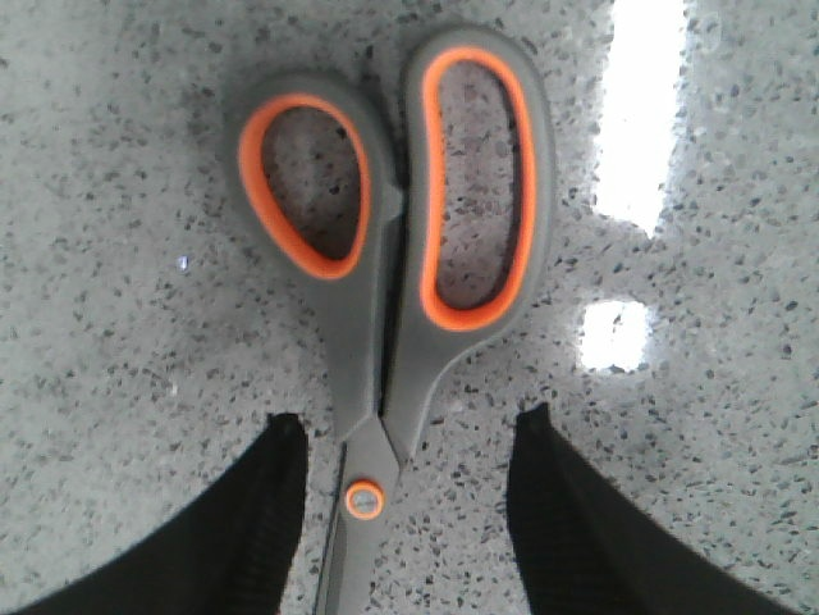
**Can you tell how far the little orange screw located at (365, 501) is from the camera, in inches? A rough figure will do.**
7

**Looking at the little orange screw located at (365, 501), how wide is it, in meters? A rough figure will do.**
0.01

